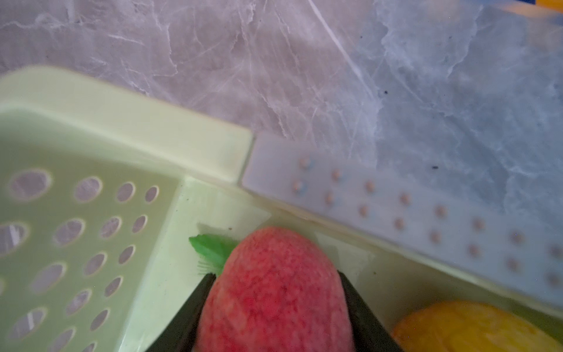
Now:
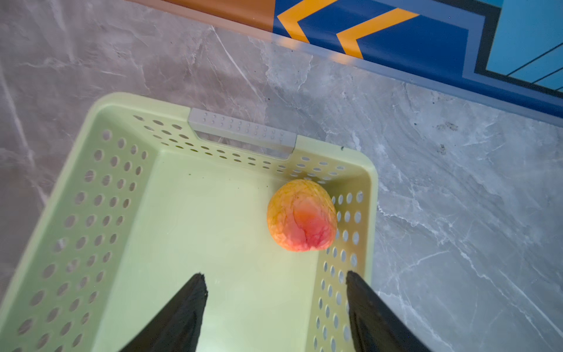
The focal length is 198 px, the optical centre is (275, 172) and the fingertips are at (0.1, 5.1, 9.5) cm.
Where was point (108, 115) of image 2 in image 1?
[26, 135]
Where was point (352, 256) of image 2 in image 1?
out of view
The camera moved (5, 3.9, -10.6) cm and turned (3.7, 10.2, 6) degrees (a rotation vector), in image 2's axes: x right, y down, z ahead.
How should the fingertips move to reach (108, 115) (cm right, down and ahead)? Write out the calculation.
Match in image 1: (26, 135)
Lens distortion: small
Corrected for the turn = (26, 135) rotated by (-3.7, -10.2, -6) degrees = (-93, 175)
Disparity in x = -93 - 108 = -201 px
Pixels from centre = -93 - 275 = -368 px
Depth = (focal length * move right - pixels from centre * move ahead) / disparity = (198 * 5 - (-368) * (-10.6)) / (-201) = (990 - 3900.8) / (-201) = -2910.8 / (-201) = 14.5 cm
Right of the camera: about -12.3 cm
Down from the camera: about -3.9 cm
Offset = (right, down, depth) - fingertips = (-12.3, -3.9, 14.5) - (0.1, 5.1, 9.5) = (-12.4, -9.0, 5.0) cm
Would the fingertips close on that exact spot? no
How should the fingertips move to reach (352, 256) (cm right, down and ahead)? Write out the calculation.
Match in image 1: out of view, so can't triangulate
Depth: about 15.1 cm
Right of the camera: about 5.9 cm
Down from the camera: about 6.0 cm
Offset = (right, down, depth) - fingertips = (5.9, 6.0, 15.1) - (0.1, 5.1, 9.5) = (5.8, 0.9, 5.6) cm
Would the fingertips close on that exact spot? no
